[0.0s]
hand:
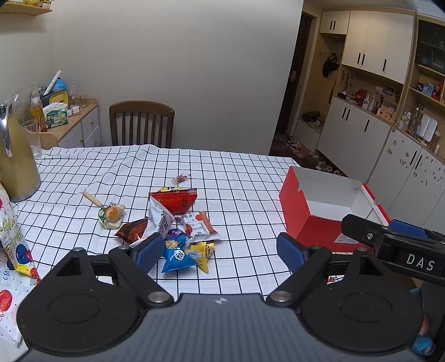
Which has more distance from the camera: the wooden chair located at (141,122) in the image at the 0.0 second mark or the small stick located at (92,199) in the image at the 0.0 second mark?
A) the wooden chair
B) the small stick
A)
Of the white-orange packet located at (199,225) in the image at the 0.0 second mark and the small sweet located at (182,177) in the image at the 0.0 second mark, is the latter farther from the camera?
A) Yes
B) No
A)
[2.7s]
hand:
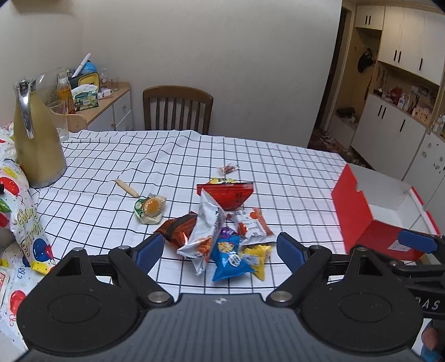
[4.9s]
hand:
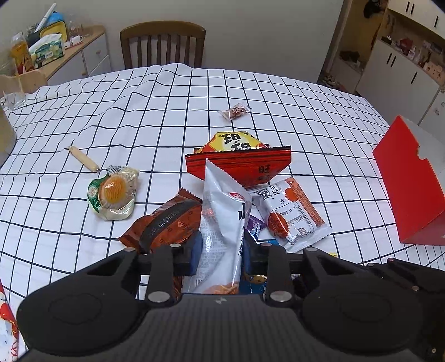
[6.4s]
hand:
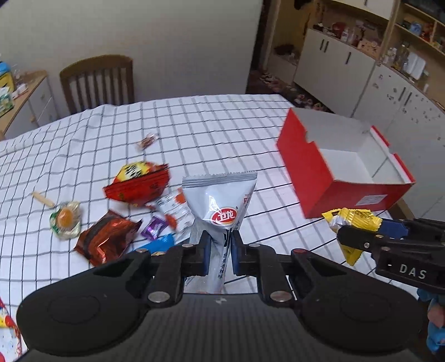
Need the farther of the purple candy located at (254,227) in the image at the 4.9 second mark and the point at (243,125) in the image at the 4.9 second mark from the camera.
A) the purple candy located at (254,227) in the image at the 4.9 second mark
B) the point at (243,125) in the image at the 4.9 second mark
B)
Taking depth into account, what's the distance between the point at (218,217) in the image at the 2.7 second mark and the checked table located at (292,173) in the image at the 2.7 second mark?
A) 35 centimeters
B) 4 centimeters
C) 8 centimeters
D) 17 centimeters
A)
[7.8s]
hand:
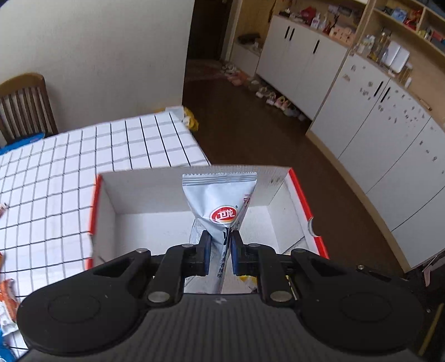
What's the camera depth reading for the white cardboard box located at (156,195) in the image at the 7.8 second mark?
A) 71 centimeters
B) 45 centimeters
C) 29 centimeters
C)
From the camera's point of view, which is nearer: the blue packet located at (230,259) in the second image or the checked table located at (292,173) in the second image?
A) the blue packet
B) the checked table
A)
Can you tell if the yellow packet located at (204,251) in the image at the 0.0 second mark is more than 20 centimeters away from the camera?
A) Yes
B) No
A)
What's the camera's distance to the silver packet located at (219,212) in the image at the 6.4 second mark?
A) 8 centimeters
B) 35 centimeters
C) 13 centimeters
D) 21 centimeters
C)
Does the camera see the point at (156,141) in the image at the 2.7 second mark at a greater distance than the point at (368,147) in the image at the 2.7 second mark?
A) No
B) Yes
A)
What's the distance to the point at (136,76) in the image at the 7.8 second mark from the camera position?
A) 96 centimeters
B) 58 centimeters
A)
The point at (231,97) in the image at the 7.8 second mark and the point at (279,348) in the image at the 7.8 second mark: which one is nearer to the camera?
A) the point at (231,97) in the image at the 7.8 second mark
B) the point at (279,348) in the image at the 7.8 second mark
B)
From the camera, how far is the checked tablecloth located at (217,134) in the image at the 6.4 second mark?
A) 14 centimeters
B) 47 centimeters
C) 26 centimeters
B)
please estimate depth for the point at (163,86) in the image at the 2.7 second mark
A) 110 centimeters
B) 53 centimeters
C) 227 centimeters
A)
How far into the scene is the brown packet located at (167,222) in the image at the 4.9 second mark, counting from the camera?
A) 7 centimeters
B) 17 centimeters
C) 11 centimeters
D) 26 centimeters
B)
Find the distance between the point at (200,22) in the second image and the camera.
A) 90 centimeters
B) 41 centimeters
A)
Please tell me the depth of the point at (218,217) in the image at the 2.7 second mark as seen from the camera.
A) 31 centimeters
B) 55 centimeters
A)
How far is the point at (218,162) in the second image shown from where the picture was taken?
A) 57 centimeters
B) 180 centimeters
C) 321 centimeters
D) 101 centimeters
A)
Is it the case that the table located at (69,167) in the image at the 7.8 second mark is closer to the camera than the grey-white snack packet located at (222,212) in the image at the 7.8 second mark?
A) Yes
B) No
B)
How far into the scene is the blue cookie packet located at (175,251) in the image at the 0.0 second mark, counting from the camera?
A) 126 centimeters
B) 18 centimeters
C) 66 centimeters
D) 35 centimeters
D)
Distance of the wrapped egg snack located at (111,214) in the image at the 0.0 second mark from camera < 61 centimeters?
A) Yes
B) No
A)
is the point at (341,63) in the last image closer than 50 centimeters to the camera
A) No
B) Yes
A)
